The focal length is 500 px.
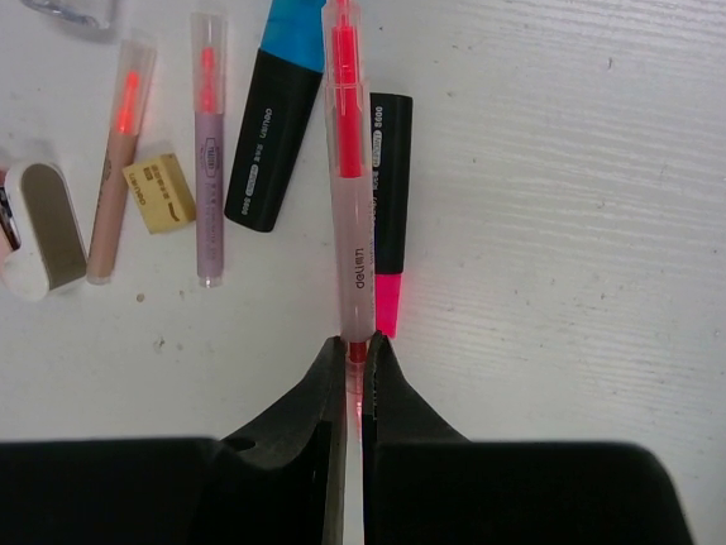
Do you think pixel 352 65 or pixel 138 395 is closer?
pixel 352 65

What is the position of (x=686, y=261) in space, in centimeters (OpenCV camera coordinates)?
(13.3, -0.5, 20.0)

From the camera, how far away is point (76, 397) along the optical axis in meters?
0.296

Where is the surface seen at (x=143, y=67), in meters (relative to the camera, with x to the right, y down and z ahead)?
(-0.095, -0.089, 0.220)

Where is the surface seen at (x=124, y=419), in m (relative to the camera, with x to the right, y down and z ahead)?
(-0.139, 0.086, 0.293)

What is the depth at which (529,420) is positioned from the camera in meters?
0.238

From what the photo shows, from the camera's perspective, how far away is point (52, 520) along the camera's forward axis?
3.1 cm

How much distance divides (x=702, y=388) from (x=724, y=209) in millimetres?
81

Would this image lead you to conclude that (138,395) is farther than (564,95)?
Yes

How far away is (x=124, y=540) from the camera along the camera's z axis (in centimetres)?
3.0

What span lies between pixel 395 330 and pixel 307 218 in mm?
65

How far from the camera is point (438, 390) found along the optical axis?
0.243 meters

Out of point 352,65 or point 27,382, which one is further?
point 27,382

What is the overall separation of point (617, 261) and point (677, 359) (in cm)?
5.4

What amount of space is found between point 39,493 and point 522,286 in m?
0.207

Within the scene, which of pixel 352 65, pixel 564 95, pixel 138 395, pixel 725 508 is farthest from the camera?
pixel 138 395

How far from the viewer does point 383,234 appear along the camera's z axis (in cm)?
20.9

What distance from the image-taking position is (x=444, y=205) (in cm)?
21.4

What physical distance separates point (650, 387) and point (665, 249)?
65mm

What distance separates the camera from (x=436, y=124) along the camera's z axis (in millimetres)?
204

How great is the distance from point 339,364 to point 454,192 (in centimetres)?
11.8

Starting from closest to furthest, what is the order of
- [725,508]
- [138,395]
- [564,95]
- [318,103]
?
[564,95]
[318,103]
[725,508]
[138,395]

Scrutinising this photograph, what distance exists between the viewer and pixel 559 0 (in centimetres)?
18.1
